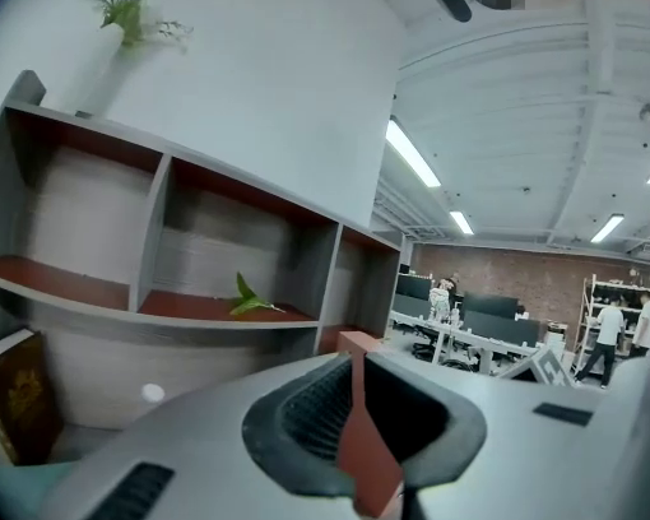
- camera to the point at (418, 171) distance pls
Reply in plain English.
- From the lens, the point at (418, 171) is about 186.5 cm away.
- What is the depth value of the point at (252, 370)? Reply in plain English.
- The photo places the point at (252, 370) at a depth of 43.6 cm.
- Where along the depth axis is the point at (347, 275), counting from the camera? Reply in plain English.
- The point at (347, 275) appears at a camera distance of 59.6 cm.
